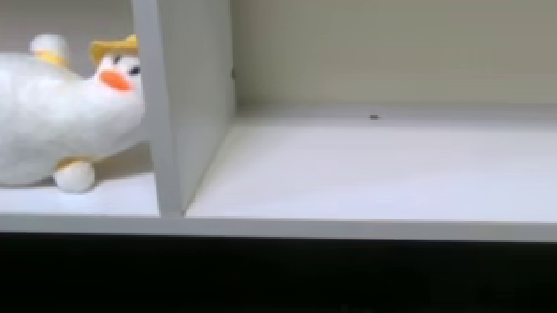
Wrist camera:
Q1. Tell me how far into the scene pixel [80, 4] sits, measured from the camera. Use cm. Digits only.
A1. 45.6

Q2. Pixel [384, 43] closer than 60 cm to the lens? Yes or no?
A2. Yes

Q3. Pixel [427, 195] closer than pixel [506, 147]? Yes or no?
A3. Yes

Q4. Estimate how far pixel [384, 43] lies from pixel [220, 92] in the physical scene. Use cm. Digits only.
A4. 13.8

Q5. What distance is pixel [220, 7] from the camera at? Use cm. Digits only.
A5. 41.6

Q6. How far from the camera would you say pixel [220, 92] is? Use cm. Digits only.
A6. 41.2

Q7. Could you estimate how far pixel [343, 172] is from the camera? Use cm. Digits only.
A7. 36.7

